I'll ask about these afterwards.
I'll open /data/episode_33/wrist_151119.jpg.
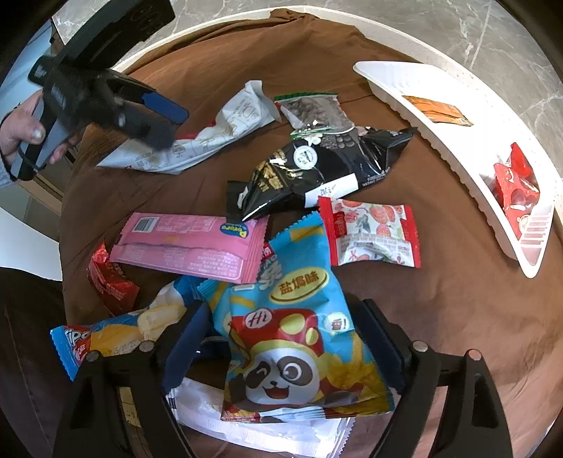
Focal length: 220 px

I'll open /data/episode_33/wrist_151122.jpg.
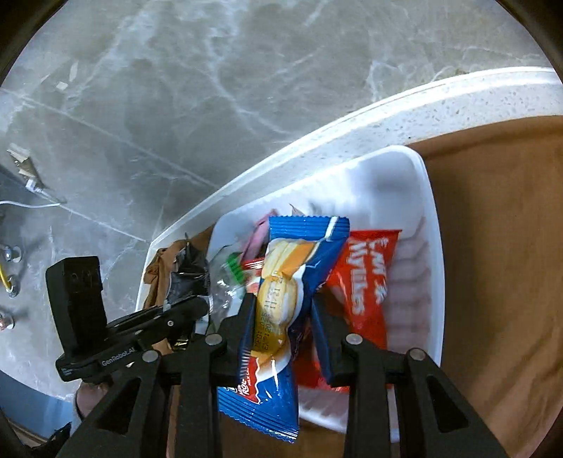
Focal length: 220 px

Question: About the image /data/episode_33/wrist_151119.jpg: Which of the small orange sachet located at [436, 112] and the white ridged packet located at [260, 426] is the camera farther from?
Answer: The small orange sachet

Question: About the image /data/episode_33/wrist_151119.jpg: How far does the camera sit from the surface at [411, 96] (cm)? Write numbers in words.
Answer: Eighteen centimetres

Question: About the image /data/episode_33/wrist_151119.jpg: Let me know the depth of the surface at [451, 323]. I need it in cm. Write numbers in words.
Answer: Eleven centimetres

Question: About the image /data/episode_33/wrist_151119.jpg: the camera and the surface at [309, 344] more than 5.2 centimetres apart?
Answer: Yes

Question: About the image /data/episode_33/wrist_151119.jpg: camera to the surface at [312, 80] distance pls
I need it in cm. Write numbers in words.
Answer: Twenty-one centimetres

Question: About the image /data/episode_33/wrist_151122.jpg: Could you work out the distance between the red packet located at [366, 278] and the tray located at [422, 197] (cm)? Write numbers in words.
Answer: Six centimetres

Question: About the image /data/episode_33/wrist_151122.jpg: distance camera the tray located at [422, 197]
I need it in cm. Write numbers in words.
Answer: Eleven centimetres

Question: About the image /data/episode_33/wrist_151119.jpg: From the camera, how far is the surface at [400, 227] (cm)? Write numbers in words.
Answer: Thirteen centimetres

